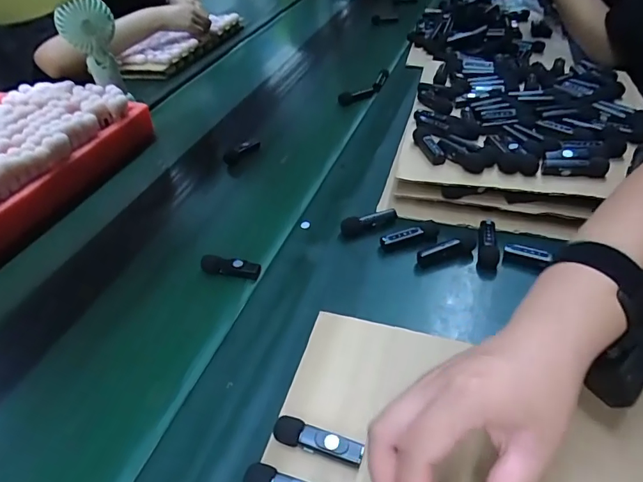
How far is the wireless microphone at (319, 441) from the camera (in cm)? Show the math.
Edges: (274, 426), (363, 455)
Real size across the line of sight ≈ 6.6 cm
Size in the image = √((363 − 274)² + (455 − 426)²) = 94 px
Focal length ≈ 460 px
Depth = focal length × real size ÷ size in the image = 460 × 6.6 ÷ 94 = 32.3 cm
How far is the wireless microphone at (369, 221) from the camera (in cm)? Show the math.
Edges: (340, 230), (397, 215)
Real size across the line of sight ≈ 6.5 cm
Size in the image = √((397 − 340)² + (230 − 215)²) = 59 px
Depth = focal length × real size ÷ size in the image = 460 × 6.5 ÷ 59 = 50.7 cm
